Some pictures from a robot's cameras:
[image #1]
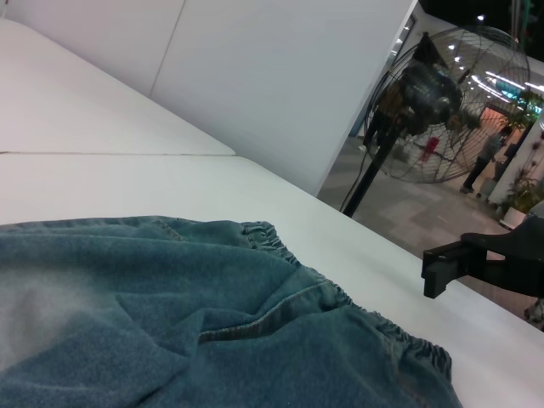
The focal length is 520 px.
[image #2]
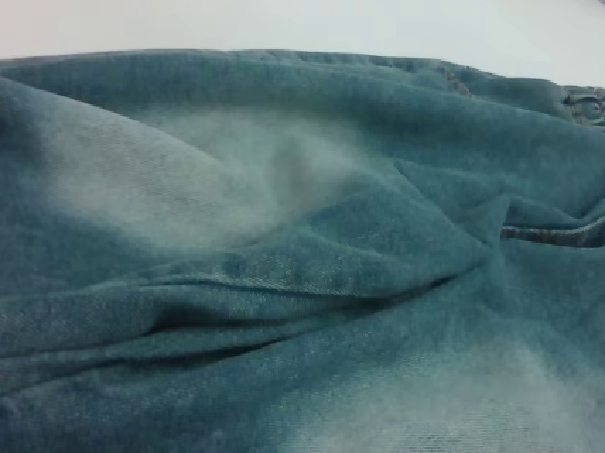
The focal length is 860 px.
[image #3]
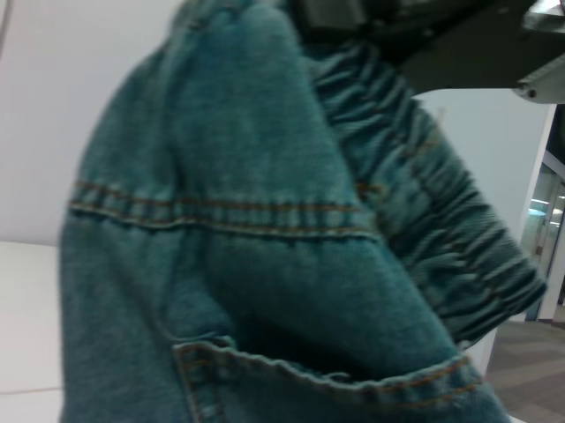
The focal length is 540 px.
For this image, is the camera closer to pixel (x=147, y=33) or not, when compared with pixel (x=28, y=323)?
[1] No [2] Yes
1
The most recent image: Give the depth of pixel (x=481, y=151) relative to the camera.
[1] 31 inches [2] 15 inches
1
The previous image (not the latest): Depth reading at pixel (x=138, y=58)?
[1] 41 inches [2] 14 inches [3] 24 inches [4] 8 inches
2
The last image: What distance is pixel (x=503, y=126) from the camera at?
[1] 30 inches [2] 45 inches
1
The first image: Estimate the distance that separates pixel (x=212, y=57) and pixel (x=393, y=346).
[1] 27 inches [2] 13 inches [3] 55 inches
1
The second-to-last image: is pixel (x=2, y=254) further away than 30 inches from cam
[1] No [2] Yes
1
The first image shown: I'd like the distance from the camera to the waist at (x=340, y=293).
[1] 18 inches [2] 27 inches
1
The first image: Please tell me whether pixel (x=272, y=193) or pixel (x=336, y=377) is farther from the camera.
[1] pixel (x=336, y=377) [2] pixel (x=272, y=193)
2
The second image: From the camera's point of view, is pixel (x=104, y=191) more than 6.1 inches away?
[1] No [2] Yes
2
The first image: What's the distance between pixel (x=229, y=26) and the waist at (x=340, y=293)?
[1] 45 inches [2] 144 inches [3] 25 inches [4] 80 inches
3
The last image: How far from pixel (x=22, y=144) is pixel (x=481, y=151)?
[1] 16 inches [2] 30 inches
2
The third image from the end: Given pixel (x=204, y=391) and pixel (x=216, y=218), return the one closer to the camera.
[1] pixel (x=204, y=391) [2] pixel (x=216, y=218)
1
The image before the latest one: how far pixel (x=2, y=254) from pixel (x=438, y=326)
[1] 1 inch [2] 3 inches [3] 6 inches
3
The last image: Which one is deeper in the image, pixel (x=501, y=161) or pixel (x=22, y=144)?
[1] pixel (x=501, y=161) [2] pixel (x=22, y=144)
2
